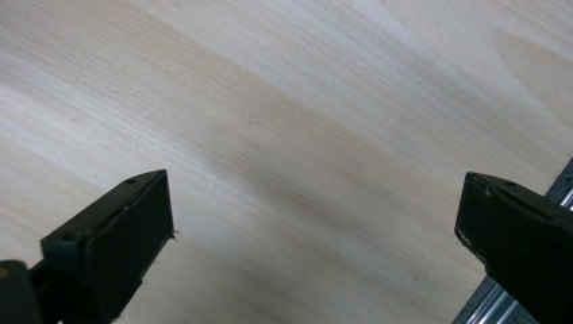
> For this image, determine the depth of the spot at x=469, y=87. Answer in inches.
Approximately 4.9 in
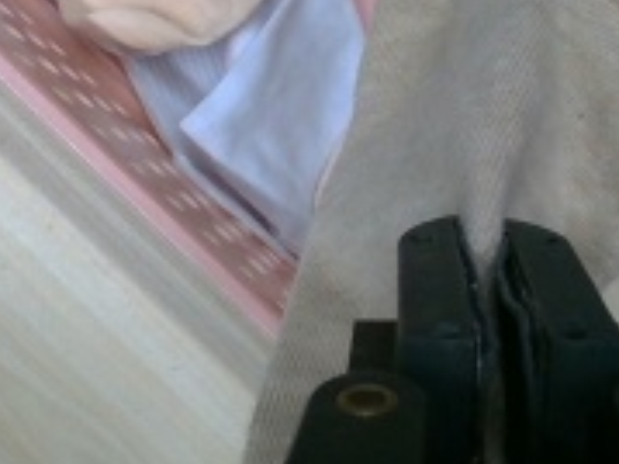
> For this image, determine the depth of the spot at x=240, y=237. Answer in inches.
Approximately 10.3 in
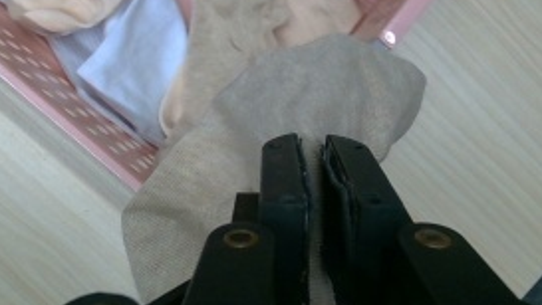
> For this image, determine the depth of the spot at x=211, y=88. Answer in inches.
Approximately 11.4 in
